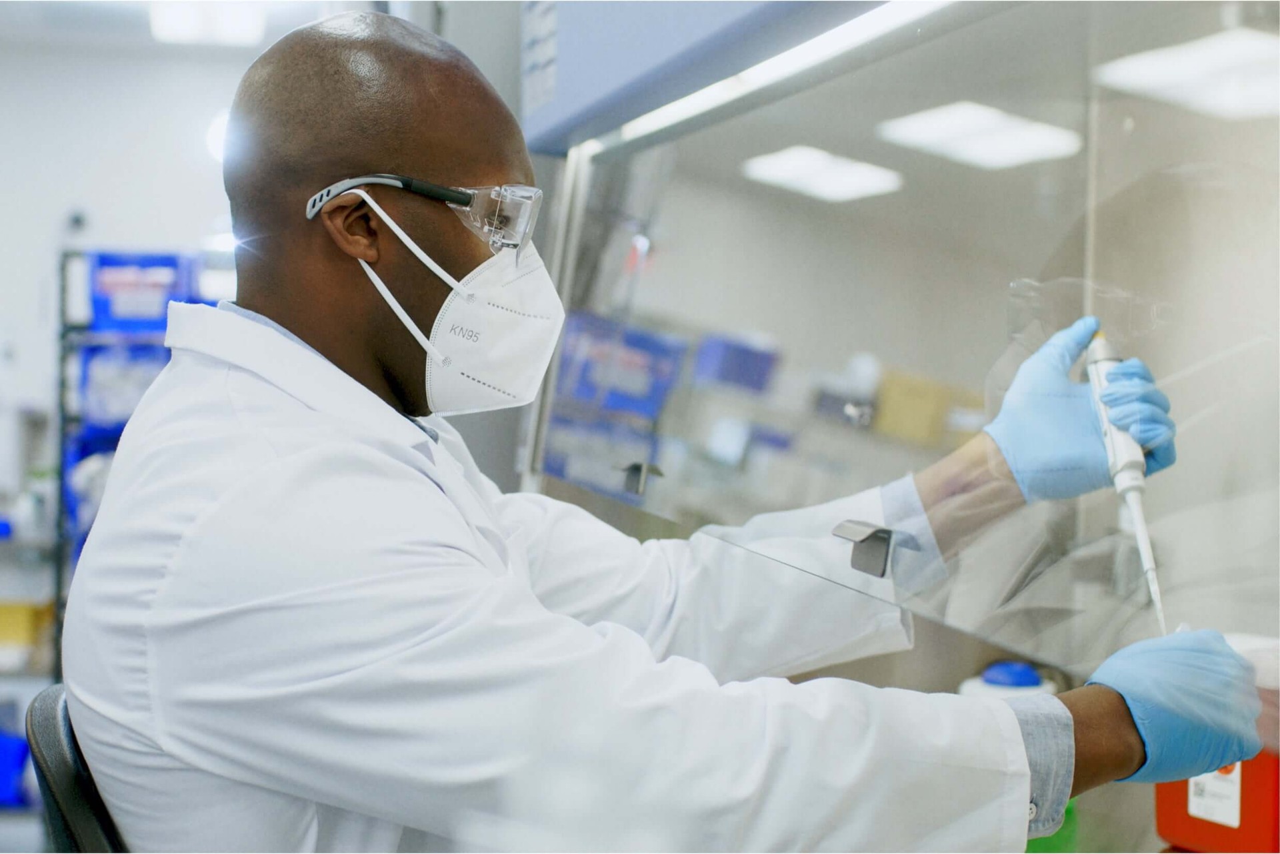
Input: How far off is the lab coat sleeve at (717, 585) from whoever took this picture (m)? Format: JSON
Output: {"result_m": 1.218}
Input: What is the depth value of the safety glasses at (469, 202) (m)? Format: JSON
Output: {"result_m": 1.010}
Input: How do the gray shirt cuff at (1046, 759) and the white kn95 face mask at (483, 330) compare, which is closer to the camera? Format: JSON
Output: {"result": "gray shirt cuff"}
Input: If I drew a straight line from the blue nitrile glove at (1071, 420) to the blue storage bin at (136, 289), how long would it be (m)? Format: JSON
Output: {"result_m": 2.713}
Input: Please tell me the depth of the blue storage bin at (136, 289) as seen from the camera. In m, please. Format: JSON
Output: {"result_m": 3.123}
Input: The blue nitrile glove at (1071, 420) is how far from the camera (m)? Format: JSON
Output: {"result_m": 0.877}
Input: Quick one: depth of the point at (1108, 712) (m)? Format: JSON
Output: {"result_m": 0.854}
